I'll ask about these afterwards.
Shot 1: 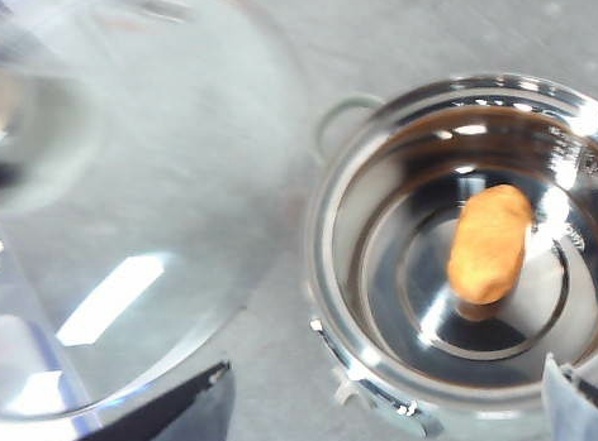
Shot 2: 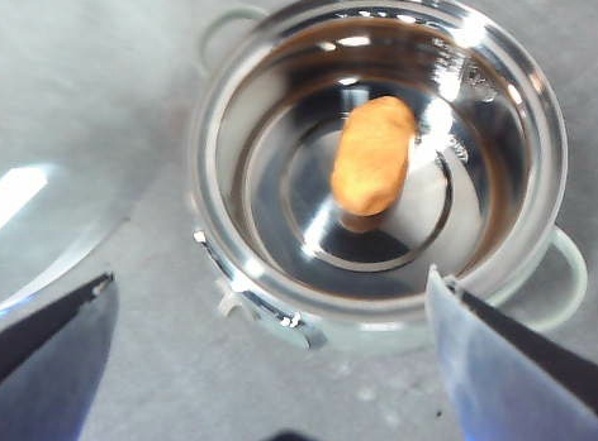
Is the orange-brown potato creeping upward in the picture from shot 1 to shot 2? yes
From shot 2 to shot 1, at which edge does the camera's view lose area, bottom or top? bottom
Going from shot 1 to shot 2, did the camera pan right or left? right
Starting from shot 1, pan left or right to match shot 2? right
